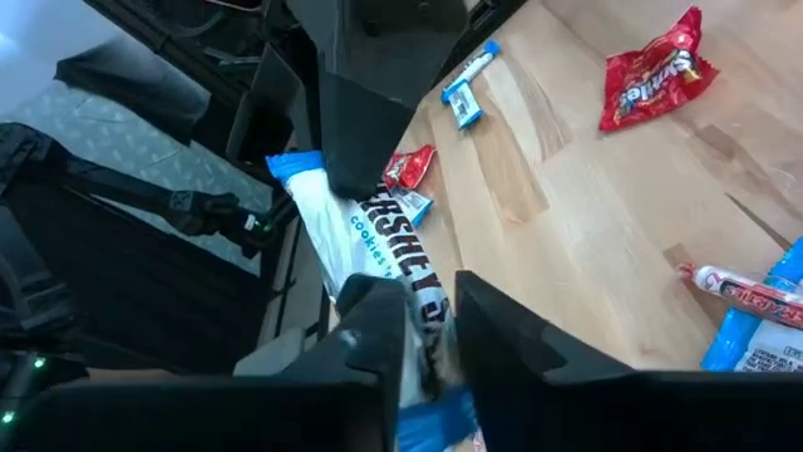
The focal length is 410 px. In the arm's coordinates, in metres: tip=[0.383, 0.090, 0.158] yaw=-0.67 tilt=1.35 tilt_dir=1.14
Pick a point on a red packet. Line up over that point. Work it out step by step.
Red packet: at (659, 75)
Going straight down, the gripper lands at: (439, 293)
Error right in the picture ≈ 0.108 m
Error up in the picture ≈ 0.210 m
Picture right, in the arm's axes = (cos(yaw), sin(yaw)) = (cos(-0.67), sin(-0.67)) = (0.784, -0.621)
Picture up, in the arm's axes = (-sin(yaw), cos(yaw)) = (0.621, 0.784)
Move = error right * picture right + error up * picture up = 0.108 * (0.784, -0.621) + 0.210 * (0.621, 0.784) = (0.215, 0.098) m
Goal = tip + move = (0.383, 0.090) + (0.215, 0.098) = (0.598, 0.188) m
Length of the move = sqrt(0.215^2 + 0.098^2) = 0.236 m
Lined up before the move (within 0.02 m)? 0.236 >= 0.02, so no
